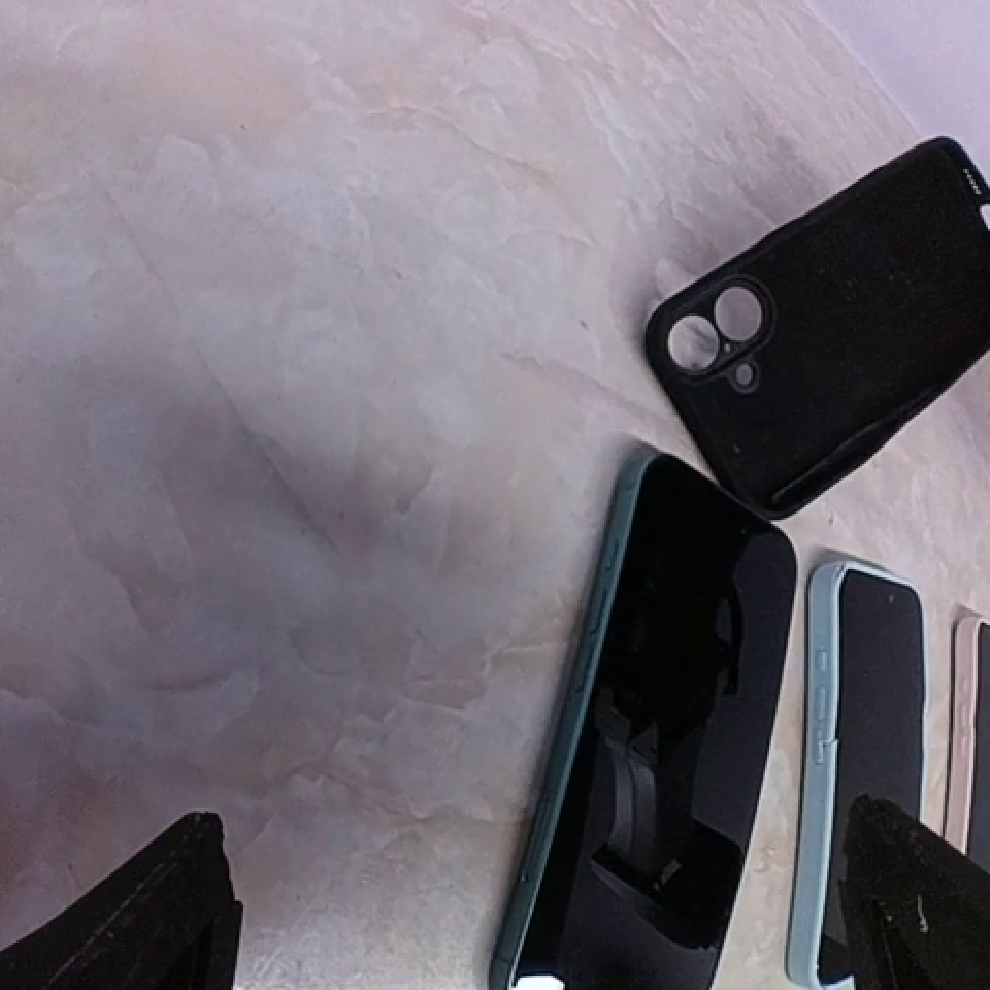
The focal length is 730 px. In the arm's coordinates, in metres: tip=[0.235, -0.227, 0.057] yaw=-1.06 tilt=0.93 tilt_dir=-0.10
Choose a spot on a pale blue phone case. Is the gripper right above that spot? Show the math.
Pale blue phone case: pixel (826, 582)
Where the gripper would land: (377, 808)
Offset right in the image ~ 0.157 m
Offset up in the image ~ 0.054 m
Image right, in the arm's axes = (cos(yaw), sin(yaw)) = (cos(-1.06), sin(-1.06)) = (0.489, -0.872)
Image up, in the arm's axes = (-sin(yaw), cos(yaw)) = (0.872, 0.489)
Move = offset right * image right + offset up * image up = 0.157 * (0.489, -0.872) + 0.054 * (0.872, 0.489) = (0.124, -0.110) m
Goal = tip + move = (0.235, -0.227) + (0.124, -0.110) = (0.359, -0.337) m
Length of the move = sqrt(0.124**2 + (-0.110)**2) = 0.166 m
Lined up (within 0.02 m)? 0.166 >= 0.02, so no
